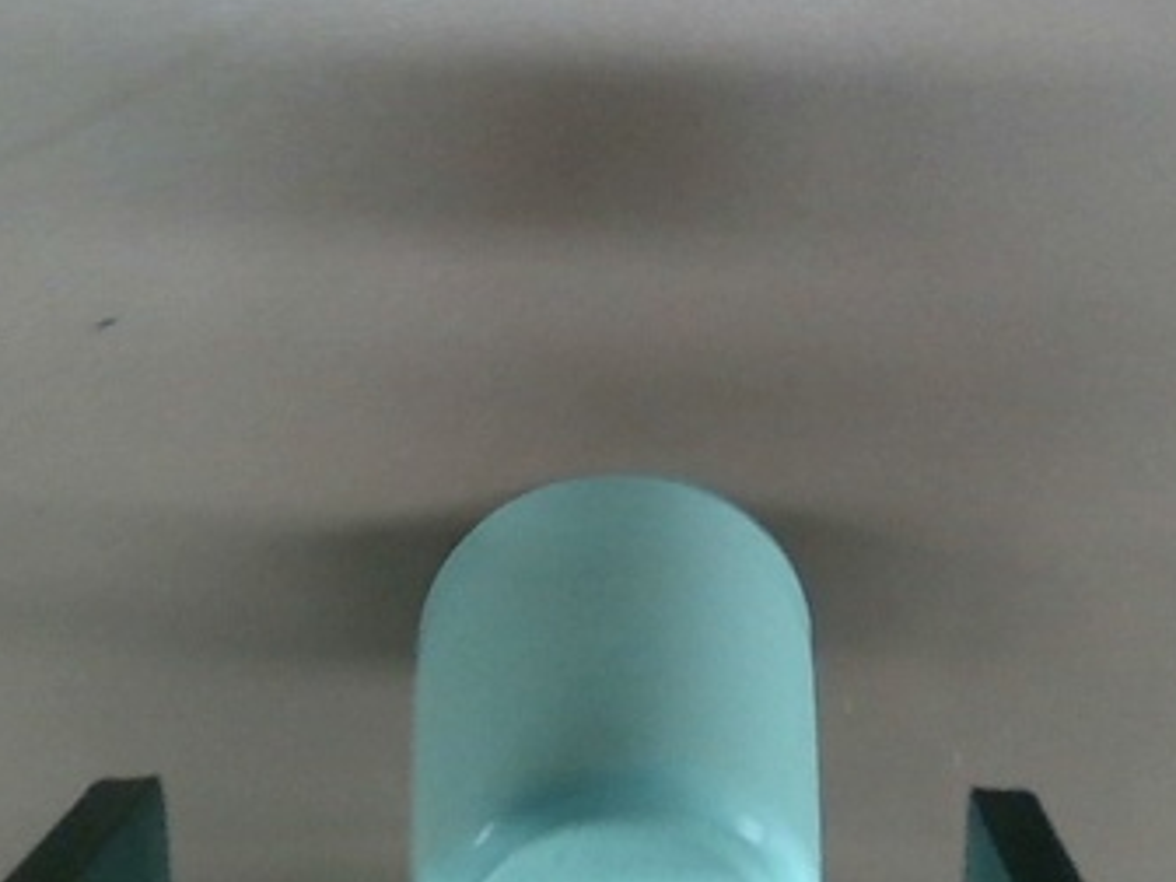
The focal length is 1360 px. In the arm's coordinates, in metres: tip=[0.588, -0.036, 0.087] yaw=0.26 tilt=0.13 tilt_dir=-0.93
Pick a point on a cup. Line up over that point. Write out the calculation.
Cup: pixel (610, 831)
Going straight down, the gripper lands at: (581, 753)
Error right in the image ≈ 0.004 m
Error up in the image ≈ -0.005 m
Image right, in the arm's axes = (cos(yaw), sin(yaw)) = (cos(0.26), sin(0.26)) = (0.966, 0.257)
Image up, in the arm's axes = (-sin(yaw), cos(yaw)) = (-0.257, 0.966)
Move = error right × image right + error up × image up = 0.004 × (0.966, 0.257) + (-0.005) × (-0.257, 0.966) = (0.005, -0.004) m
New position = tip + move = (0.588, -0.036) + (0.005, -0.004) = (0.593, -0.040) m
Length of the move = √(0.005² + (-0.004)²) = 0.006 m
Already lined up (within 0.02 m)? 0.006 < 0.02, so yes
